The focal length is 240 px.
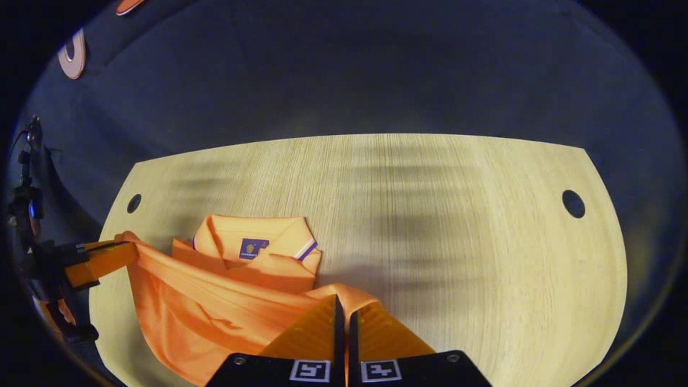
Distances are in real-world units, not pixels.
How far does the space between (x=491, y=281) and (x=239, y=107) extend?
41.9cm

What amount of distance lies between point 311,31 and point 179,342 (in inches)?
17.64

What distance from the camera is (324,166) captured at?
1.157 feet

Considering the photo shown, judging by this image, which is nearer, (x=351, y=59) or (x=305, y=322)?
(x=305, y=322)

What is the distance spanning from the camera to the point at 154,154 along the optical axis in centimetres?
42.0

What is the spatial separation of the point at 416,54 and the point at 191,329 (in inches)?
17.80

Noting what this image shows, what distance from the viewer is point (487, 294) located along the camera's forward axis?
0.197 metres

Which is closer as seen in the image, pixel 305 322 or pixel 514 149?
pixel 305 322

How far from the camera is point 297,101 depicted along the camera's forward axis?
0.282m

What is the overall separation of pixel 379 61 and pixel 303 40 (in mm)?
85

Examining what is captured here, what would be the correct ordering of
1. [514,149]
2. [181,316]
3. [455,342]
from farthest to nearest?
1. [514,149]
2. [181,316]
3. [455,342]

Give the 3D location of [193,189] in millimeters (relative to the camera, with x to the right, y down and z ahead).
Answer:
(-287, -11, 371)

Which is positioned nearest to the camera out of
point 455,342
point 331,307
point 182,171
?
point 331,307

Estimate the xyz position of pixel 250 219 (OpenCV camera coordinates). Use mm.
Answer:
(-131, 40, 301)

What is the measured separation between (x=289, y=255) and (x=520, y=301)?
0.291 meters

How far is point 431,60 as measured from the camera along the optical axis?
19.5cm

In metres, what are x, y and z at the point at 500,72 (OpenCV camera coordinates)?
(0.181, -0.162, 0.183)

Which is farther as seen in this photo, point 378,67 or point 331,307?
point 378,67

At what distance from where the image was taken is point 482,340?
164mm

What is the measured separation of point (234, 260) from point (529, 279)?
0.378 meters

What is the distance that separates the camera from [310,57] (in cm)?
20.8

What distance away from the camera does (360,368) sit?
0.197 ft

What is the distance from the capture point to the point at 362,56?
8.00 inches
